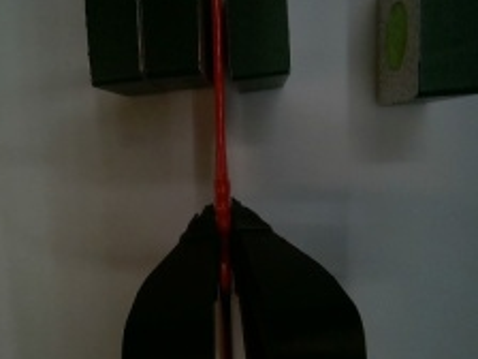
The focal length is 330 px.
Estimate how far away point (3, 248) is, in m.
0.176
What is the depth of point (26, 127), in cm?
16.6
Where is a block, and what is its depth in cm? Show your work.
Location: (257, 20)
Edges: (227, 12), (287, 9)
Apparent span = sqrt((287 - 227)**2 + (12 - 9)**2) = 60 px
True span ~ 1.9 cm
Distance from the camera = focal length * true span / apparent span = 330 * 1.9 / 60 = 10.4 cm
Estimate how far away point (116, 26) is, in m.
0.108
